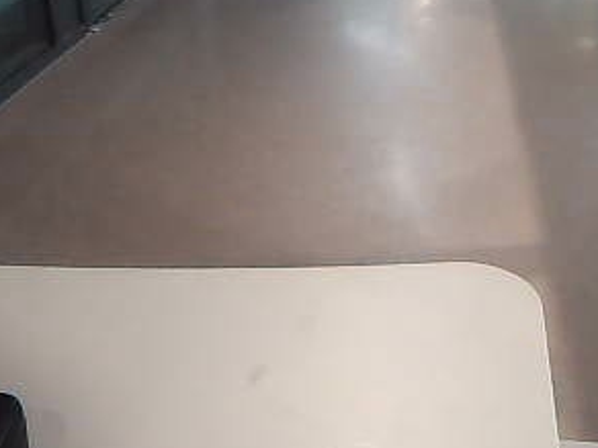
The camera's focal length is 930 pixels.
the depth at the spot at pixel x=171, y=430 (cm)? It's 47.5 centimeters away.
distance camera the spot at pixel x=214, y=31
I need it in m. I'd say 3.550 meters.
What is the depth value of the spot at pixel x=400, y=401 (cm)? I'd say 48.2 centimeters.
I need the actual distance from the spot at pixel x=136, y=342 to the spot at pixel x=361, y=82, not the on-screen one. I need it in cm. It's about 253.3 centimeters.
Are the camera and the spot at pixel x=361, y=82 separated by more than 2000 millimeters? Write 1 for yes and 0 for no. 1
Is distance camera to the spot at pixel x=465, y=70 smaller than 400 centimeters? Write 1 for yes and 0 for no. 1
